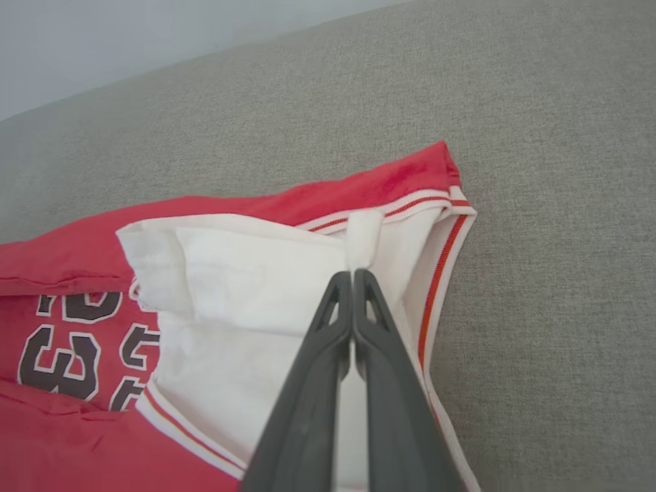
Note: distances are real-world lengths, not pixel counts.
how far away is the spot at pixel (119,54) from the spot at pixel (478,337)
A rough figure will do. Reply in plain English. The distance separating the spot at pixel (478,337) and the spot at pixel (119,54) is roughly 0.69 meters.
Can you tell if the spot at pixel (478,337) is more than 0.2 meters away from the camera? No
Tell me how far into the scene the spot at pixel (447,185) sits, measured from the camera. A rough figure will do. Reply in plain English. The spot at pixel (447,185) lies at roughly 0.16 meters from the camera.
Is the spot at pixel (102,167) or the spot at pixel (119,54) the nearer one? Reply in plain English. For the spot at pixel (102,167) versus the spot at pixel (119,54), closer to the camera is the spot at pixel (102,167).
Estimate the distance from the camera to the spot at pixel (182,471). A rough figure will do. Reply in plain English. The range from the camera to the spot at pixel (182,471) is 0.15 meters.
